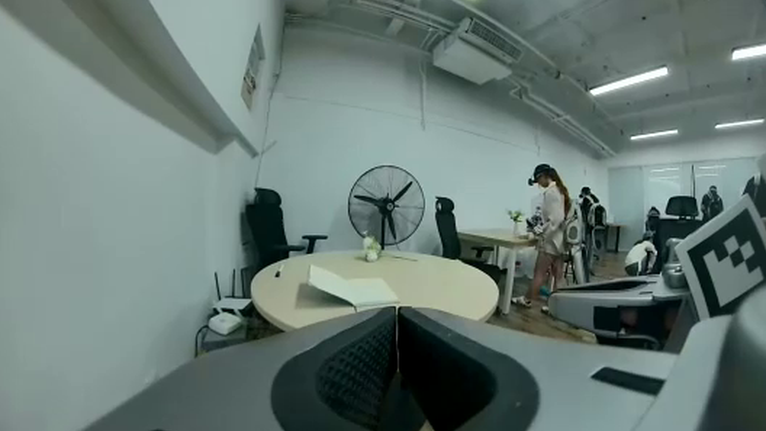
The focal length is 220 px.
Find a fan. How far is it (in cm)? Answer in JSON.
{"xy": [386, 206], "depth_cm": 213.1}
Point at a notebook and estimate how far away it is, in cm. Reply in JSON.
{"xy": [353, 286], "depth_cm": 74.8}
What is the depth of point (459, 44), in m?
2.210
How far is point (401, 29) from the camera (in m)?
2.540
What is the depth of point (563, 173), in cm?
444.1
